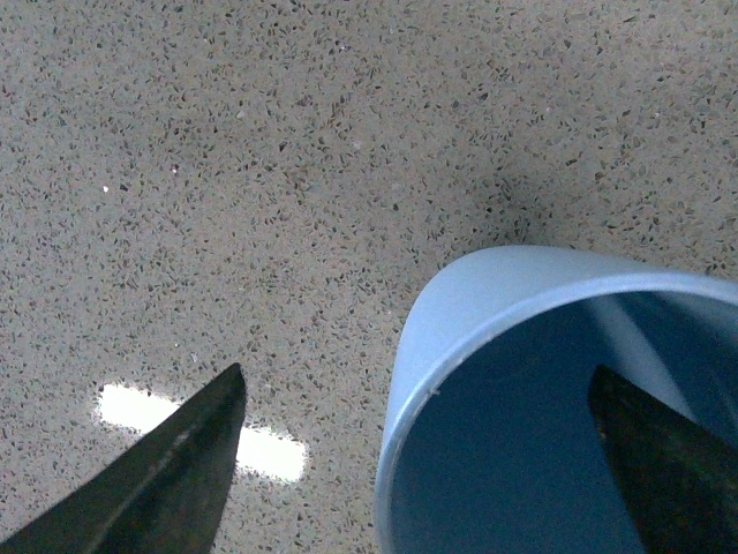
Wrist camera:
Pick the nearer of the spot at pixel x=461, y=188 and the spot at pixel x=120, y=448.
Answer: spot at pixel x=461, y=188
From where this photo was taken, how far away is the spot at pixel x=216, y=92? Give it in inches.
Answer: 7.5
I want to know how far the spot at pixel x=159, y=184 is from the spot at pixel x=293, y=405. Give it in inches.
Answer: 4.4
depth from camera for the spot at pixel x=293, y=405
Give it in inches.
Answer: 7.7
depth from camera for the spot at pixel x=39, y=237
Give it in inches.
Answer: 8.3
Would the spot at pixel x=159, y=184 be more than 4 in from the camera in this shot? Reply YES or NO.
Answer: YES
